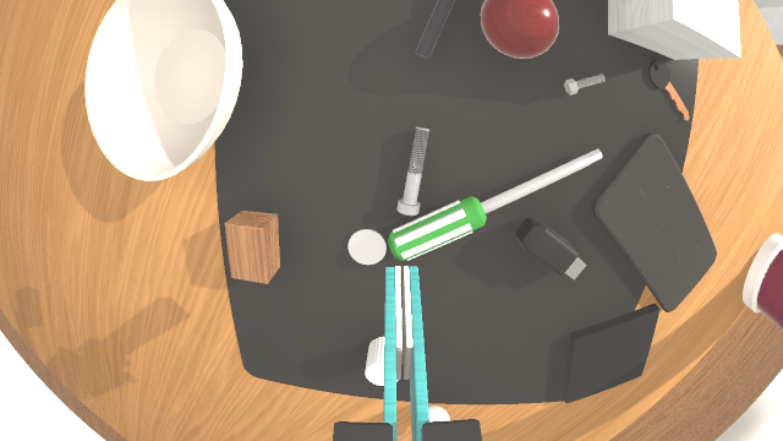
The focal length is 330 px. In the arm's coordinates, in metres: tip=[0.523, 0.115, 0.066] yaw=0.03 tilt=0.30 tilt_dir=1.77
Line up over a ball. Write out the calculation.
Ball: at (520, 26)
Where the gripper would land: (404, 213)
Gap right in the image ≈ 0.051 m
Gap up in the image ≈ 0.102 m
Image right, in the arm's axes = (cos(yaw), sin(yaw)) = (cos(0.03), sin(0.03)) = (1.000, 0.030)
Image up, in the arm's axes = (-sin(yaw), cos(yaw)) = (-0.030, 1.000)
Move = gap right * image right + gap up * image up = 0.051 * (1.000, 0.030) + 0.102 * (-0.030, 1.000) = (0.048, 0.104) m
Goal = tip + move = (0.523, 0.115) + (0.048, 0.104) = (0.571, 0.219) m
Length of the move = sqrt(0.048^2 + 0.104^2) = 0.115 m
Already lined up (within 0.02 m)? 0.115 >= 0.02, so no
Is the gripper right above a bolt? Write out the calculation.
Bolt: at (414, 174)
Where the gripper would land: (404, 213)
Gap right in the image ≈ 0.006 m
Gap up in the image ≈ 0.026 m
Image right, in the arm's axes = (cos(yaw), sin(yaw)) = (cos(0.03), sin(0.03)) = (1.000, 0.030)
Image up, in the arm's axes = (-sin(yaw), cos(yaw)) = (-0.030, 1.000)
Move = gap right * image right + gap up * image up = 0.006 * (1.000, 0.030) + 0.026 * (-0.030, 1.000) = (0.005, 0.026) m
Goal = tip + move = (0.523, 0.115) + (0.005, 0.026) = (0.528, 0.141) m
Length of the move = sqrt(0.005^2 + 0.026^2) = 0.026 m
Lined up (within 0.02 m)? 0.026 >= 0.02, so no
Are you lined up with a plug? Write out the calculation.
Plug: at (549, 248)
Where the gripper would land: (404, 213)
Gap right in the image ≈ 0.085 m
Gap up in the image ≈ -0.012 m
Image right, in the arm's axes = (cos(yaw), sin(yaw)) = (cos(0.03), sin(0.03)) = (1.000, 0.030)
Image up, in the arm's axes = (-sin(yaw), cos(yaw)) = (-0.030, 1.000)
Move = gap right * image right + gap up * image up = 0.085 * (1.000, 0.030) + (-0.012) * (-0.030, 1.000) = (0.085, -0.009) m
Goal = tip + move = (0.523, 0.115) + (0.085, -0.009) = (0.608, 0.106) m
Length of the move = sqrt(0.085^2 + (-0.009)^2) = 0.085 m
Lined up (within 0.02 m)? 0.085 >= 0.02, so no
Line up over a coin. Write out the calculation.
Coin: at (367, 246)
Where the gripper would land: (404, 213)
Gap right in the image ≈ -0.022 m
Gap up in the image ≈ -0.021 m
Image right, in the arm's axes = (cos(yaw), sin(yaw)) = (cos(0.03), sin(0.03)) = (1.000, 0.030)
Image up, in the arm's axes = (-sin(yaw), cos(yaw)) = (-0.030, 1.000)
Move = gap right * image right + gap up * image up = -0.022 * (1.000, 0.030) + (-0.021) * (-0.030, 1.000) = (-0.021, -0.022) m
Goal = tip + move = (0.523, 0.115) + (-0.021, -0.022) = (0.502, 0.093) m
Length of the move = sqrt((-0.021)^2 + (-0.022)^2) = 0.030 m
Already lined up (within 0.02 m)? 0.030 >= 0.02, so no
